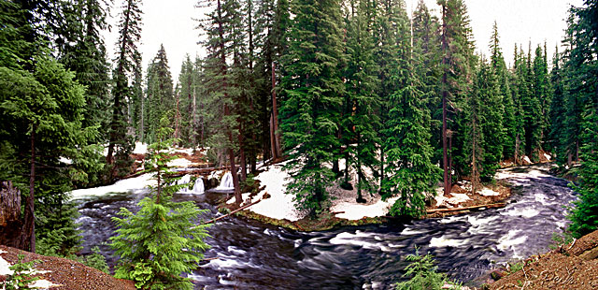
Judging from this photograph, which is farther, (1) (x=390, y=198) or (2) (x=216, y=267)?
(1) (x=390, y=198)

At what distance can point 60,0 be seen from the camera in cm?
1112

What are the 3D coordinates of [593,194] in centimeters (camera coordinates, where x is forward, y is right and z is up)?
(849, 922, -153)

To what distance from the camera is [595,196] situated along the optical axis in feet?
27.7

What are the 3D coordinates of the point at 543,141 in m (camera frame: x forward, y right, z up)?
(46.91, 42.19, 0.56)

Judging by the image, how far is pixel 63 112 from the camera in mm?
7992

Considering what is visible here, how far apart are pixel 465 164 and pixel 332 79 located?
1673 centimetres

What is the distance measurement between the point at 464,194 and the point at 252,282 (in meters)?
19.8

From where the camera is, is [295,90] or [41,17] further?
[295,90]

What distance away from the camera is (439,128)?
23.3 m

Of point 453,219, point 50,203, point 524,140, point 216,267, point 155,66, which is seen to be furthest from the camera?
point 155,66

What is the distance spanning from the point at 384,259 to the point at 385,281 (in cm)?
204

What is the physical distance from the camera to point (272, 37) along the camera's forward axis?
2528 centimetres

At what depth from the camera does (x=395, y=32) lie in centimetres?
2003

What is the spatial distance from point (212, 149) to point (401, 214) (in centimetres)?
1817

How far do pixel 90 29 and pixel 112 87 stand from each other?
6.03 m

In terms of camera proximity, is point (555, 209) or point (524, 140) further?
point (524, 140)

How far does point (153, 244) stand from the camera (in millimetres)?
5977

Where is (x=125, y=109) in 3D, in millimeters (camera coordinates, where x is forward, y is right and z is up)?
(26484, -16898, 3416)

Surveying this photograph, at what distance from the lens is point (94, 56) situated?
1712 cm

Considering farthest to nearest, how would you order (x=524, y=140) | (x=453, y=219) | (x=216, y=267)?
(x=524, y=140) > (x=453, y=219) > (x=216, y=267)

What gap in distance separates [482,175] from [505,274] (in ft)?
66.7

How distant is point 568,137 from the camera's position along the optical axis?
31.1 m
